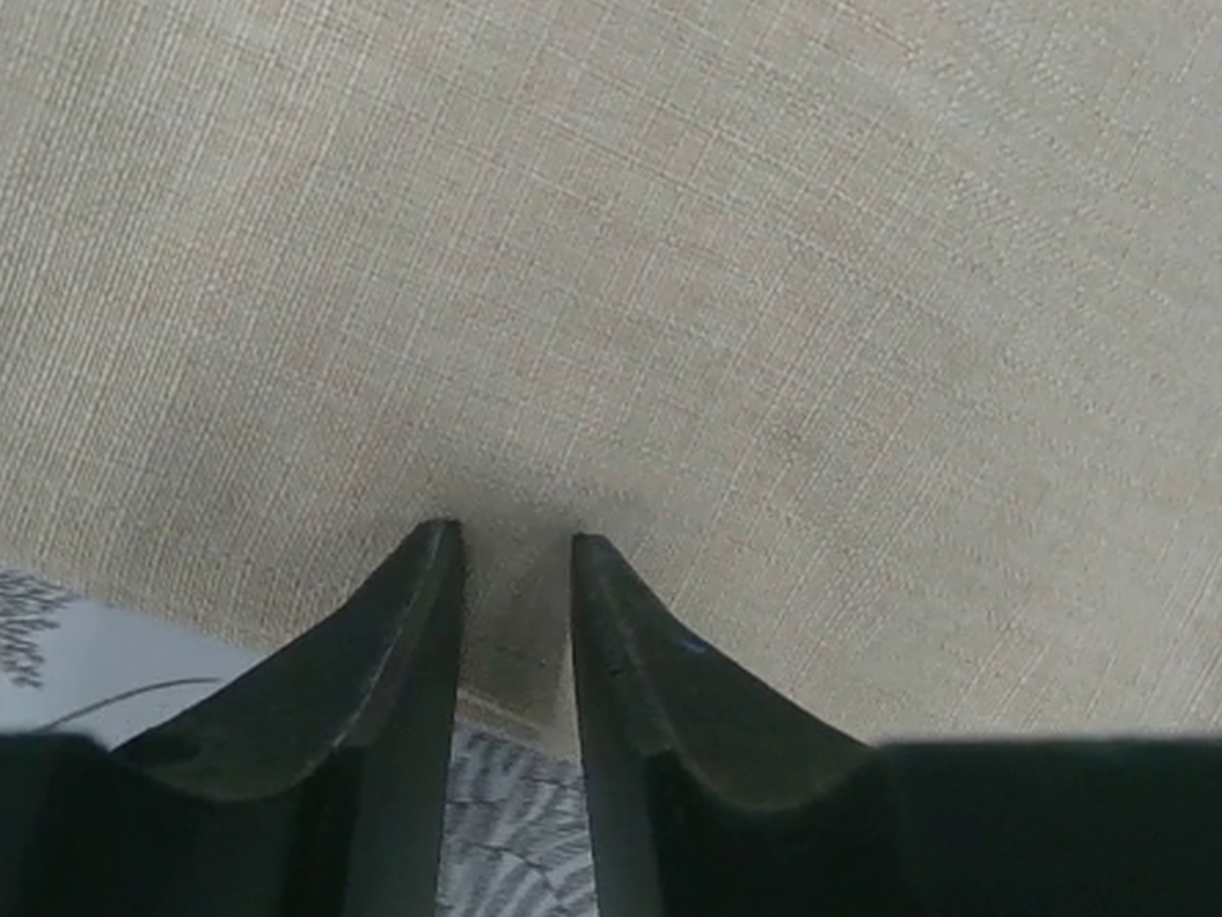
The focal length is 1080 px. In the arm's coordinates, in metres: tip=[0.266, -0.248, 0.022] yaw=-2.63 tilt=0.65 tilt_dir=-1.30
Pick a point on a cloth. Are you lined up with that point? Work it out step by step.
Cloth: at (840, 180)
Spot straight below the gripper: (509, 545)
Error right in the picture ≈ 0.044 m
Error up in the picture ≈ 0.050 m
Picture right, in the arm's axes = (cos(yaw), sin(yaw)) = (cos(-2.63), sin(-2.63)) = (-0.872, -0.490)
Picture up, in the arm's axes = (-sin(yaw), cos(yaw)) = (0.490, -0.872)
Move = error right × picture right + error up × picture up = 0.044 × (-0.872, -0.490) + 0.050 × (0.490, -0.872) = (-0.014, -0.065) m
Goal = tip + move = (0.266, -0.248) + (-0.014, -0.065) = (0.252, -0.313) m
Distance to move = √((-0.014)² + (-0.065)²) = 0.066 m
Lined up (within 0.02 m)? 0.066 ≥ 0.02, so no
